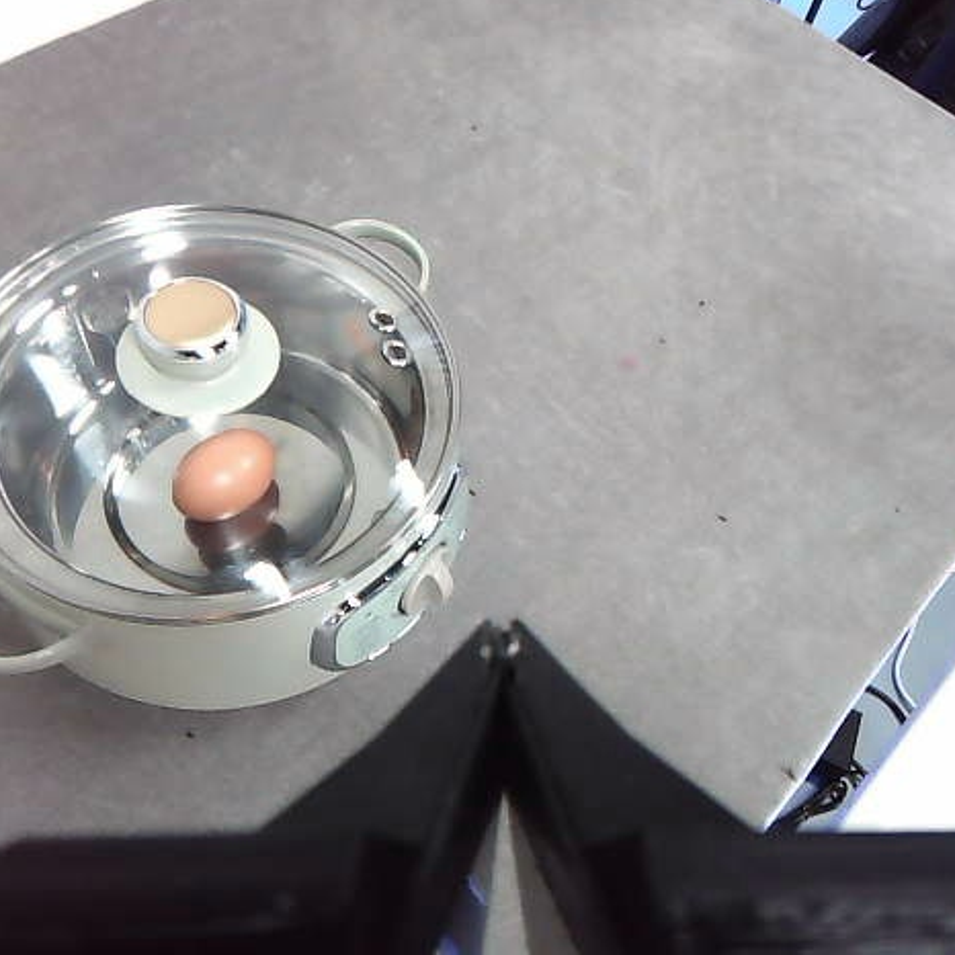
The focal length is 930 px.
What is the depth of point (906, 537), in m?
0.615
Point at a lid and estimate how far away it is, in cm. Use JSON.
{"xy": [173, 328], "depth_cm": 39.4}
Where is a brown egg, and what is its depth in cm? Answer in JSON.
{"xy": [224, 474], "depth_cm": 48.6}
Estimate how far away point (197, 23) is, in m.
0.794
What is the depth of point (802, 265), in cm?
73.4
